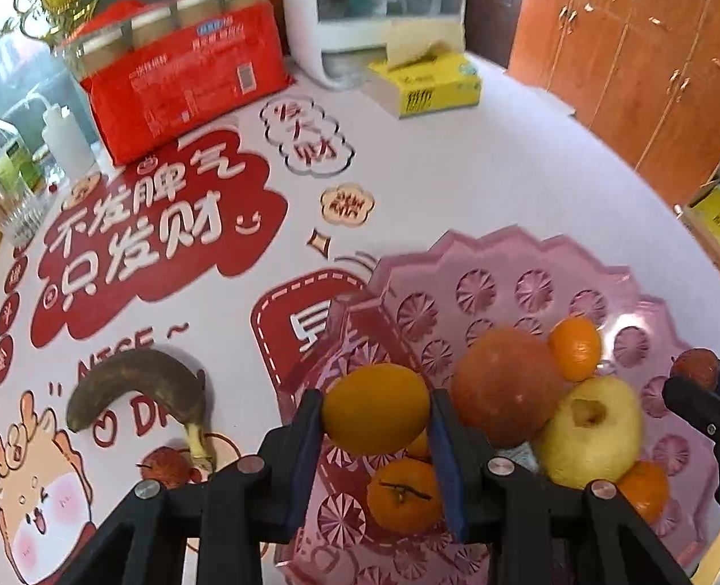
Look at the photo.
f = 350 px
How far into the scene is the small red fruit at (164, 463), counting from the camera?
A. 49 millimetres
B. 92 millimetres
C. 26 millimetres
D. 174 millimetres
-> D. 174 millimetres
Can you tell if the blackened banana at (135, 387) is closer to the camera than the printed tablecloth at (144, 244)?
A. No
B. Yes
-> B. Yes
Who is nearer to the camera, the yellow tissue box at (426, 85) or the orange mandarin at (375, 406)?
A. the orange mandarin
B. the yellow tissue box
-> A. the orange mandarin
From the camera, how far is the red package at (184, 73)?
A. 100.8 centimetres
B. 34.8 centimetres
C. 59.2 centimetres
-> B. 34.8 centimetres
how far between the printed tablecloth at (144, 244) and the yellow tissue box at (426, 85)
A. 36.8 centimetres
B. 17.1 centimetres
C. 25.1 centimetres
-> A. 36.8 centimetres
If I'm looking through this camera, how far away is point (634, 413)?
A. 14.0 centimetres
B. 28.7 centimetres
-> A. 14.0 centimetres
